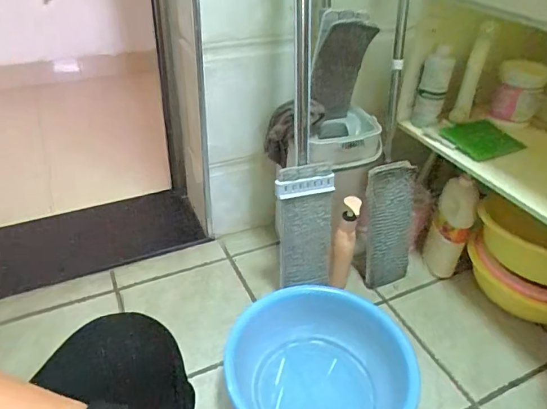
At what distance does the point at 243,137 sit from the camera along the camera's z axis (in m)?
1.25

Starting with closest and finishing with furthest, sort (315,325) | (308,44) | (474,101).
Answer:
(308,44) < (315,325) < (474,101)

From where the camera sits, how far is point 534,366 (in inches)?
38.82

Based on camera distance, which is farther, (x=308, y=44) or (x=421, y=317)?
(x=421, y=317)

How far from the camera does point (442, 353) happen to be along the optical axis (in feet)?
3.34

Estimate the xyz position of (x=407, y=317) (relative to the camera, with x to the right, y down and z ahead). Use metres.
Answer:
(0.329, 0.276, 1.087)

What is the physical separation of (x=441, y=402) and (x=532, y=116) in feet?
2.44

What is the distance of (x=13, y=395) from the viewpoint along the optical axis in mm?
267

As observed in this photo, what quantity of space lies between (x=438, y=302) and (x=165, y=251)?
2.412ft

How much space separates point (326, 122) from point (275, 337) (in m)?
0.53

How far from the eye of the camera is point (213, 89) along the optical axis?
1.10m

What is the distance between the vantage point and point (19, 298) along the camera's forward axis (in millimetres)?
1026

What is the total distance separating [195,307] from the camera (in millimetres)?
1076

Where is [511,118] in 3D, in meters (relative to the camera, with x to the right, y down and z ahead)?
(0.604, -0.219, 1.126)

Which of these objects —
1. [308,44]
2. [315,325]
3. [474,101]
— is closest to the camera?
[308,44]

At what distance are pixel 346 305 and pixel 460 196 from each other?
408 mm

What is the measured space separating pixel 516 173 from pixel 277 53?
0.73 metres

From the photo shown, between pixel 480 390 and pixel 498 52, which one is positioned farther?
pixel 498 52

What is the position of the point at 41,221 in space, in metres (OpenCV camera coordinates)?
(-0.685, 0.051, 1.309)

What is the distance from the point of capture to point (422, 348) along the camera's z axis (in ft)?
3.33

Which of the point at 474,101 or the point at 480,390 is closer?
the point at 480,390

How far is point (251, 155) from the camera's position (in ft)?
3.76

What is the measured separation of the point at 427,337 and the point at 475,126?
53.7 cm
